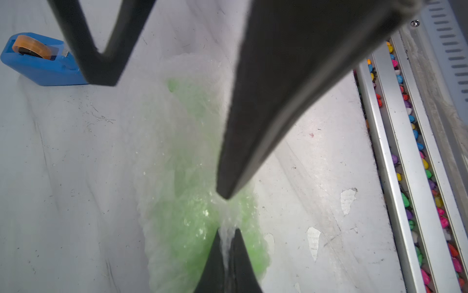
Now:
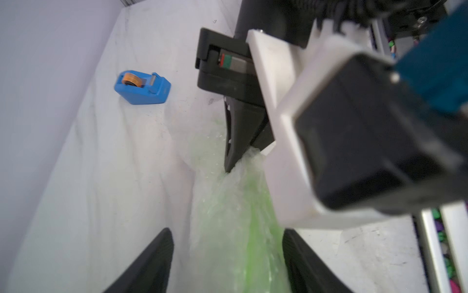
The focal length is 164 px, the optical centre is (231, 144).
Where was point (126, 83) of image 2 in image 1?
[21, 51]
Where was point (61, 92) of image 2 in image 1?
out of view
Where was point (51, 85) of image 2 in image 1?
out of view
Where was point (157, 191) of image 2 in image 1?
[84, 207]
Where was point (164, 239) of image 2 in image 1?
on the gripper
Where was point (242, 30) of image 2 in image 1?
moved
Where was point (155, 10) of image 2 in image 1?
out of view
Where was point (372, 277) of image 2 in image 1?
[352, 281]
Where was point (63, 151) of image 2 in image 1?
out of view
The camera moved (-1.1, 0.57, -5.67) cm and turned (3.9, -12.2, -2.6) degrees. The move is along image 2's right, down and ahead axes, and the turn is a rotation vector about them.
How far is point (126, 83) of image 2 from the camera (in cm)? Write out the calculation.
In image 1: (21, 51)
Lens distortion: small, but non-square pixels can throw off triangulation
Estimated depth ≈ 36.0 cm
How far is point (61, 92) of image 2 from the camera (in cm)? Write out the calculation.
In image 1: out of view, so can't triangulate
Estimated depth ≈ 44.5 cm
